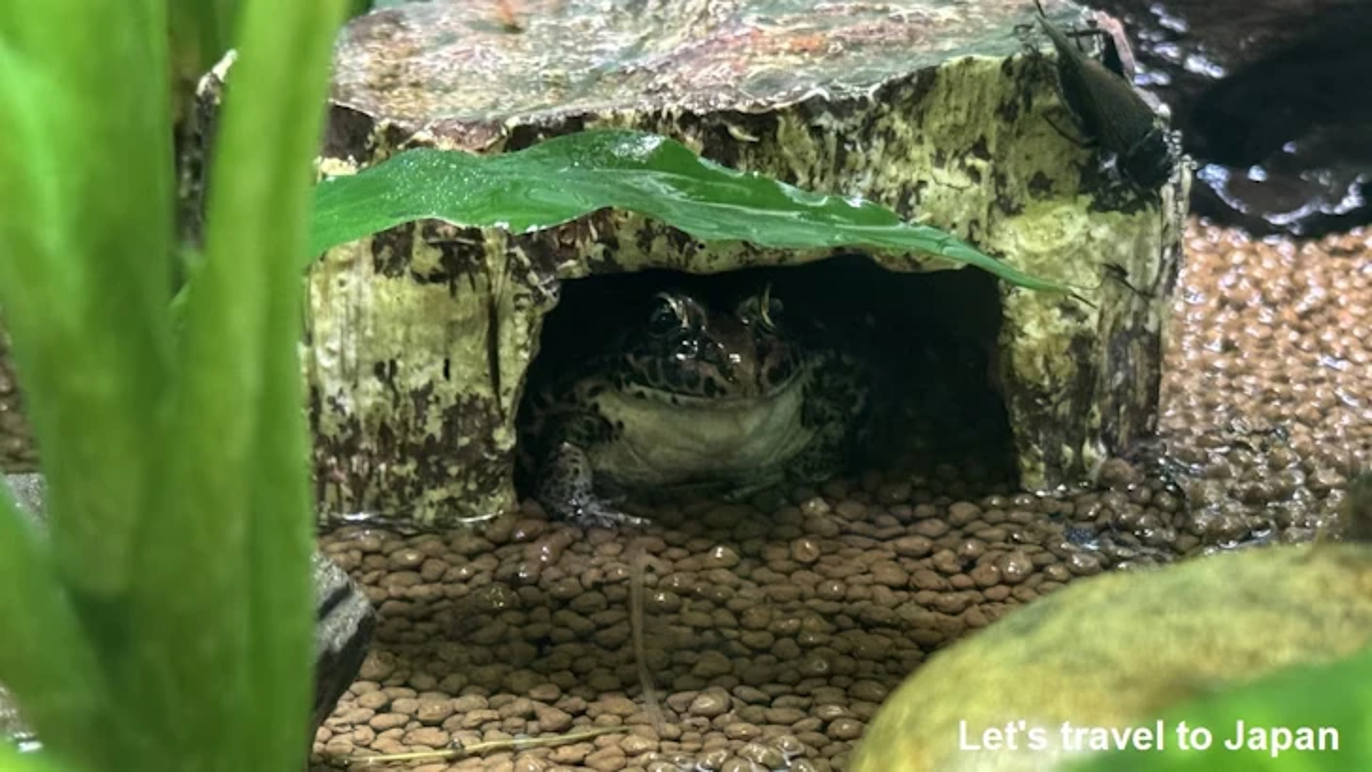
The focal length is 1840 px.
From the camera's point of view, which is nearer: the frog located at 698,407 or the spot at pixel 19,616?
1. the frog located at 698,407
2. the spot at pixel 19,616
2.
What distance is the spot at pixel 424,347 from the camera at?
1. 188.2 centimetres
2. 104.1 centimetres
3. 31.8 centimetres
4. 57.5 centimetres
3.
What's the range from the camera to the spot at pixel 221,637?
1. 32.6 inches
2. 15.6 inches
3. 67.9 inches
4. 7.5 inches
4.
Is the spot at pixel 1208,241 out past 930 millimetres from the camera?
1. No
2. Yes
1.
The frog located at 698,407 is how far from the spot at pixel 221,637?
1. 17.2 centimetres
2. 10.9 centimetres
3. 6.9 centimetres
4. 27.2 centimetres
1.
